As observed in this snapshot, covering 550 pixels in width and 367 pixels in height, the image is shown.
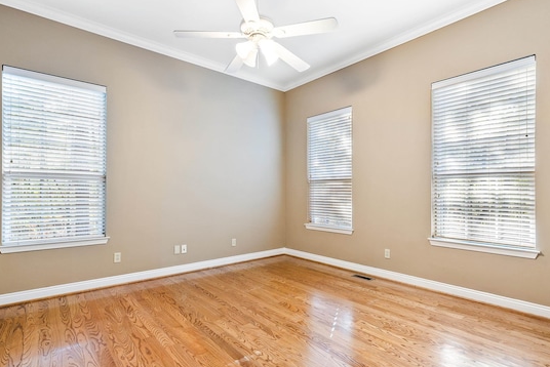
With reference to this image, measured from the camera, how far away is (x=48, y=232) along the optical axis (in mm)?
3139

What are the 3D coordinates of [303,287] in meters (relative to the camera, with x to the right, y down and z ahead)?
(0.34, 1.26, 3.49)

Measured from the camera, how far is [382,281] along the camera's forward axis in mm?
3686

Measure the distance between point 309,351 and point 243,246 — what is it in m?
2.81

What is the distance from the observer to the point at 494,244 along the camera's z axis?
114 inches

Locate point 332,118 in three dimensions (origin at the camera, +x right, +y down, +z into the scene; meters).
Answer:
(0.90, -1.00, 4.58)

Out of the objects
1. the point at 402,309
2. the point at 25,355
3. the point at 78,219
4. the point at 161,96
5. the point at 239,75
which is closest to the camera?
the point at 25,355

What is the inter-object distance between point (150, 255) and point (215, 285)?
3.26 ft

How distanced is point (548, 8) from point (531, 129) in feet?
3.46

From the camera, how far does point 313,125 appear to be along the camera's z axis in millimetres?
4911

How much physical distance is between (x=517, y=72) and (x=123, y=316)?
14.2ft

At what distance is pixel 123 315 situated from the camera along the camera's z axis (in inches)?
105

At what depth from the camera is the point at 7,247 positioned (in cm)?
289

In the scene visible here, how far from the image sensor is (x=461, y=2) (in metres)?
3.06

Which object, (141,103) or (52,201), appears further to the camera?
(141,103)

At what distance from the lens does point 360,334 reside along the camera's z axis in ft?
7.54

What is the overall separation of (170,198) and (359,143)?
107 inches

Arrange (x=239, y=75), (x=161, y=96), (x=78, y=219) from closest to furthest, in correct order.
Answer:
(x=78, y=219), (x=161, y=96), (x=239, y=75)

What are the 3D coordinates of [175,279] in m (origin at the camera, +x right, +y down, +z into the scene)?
(-1.29, 1.26, 3.79)

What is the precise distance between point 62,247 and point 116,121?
1.56m

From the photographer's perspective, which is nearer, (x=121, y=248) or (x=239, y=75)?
(x=121, y=248)

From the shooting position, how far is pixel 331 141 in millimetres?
4593

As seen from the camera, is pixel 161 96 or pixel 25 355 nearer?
pixel 25 355
